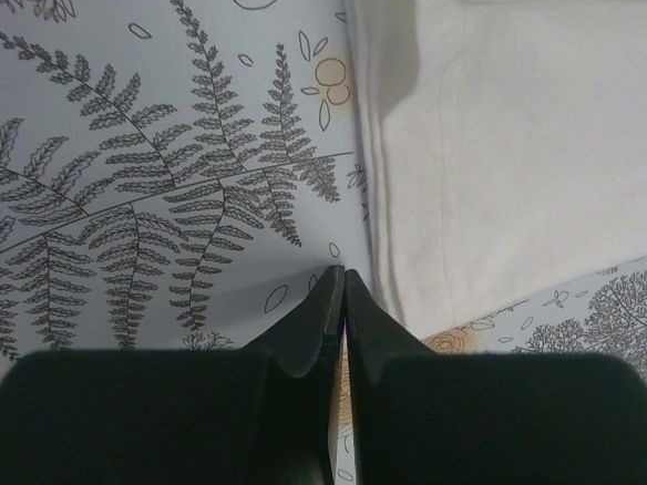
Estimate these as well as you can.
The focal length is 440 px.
Q: From fingertips to the white cloth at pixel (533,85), what's the distance, in cm?
A: The distance separating the white cloth from the fingertips is 8.9cm.
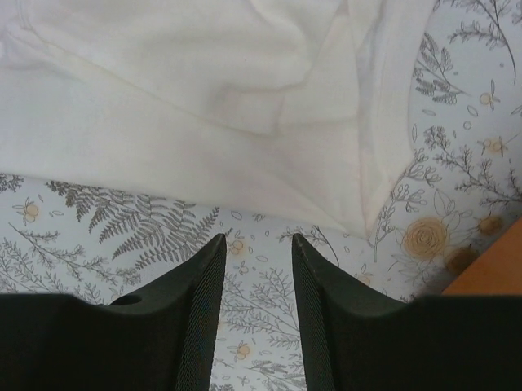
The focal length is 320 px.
Q: From fingertips to the white cloth at pixel (131,95), what's the distance, in cm?
A: The distance separating the white cloth at pixel (131,95) from the fingertips is 17.0cm.
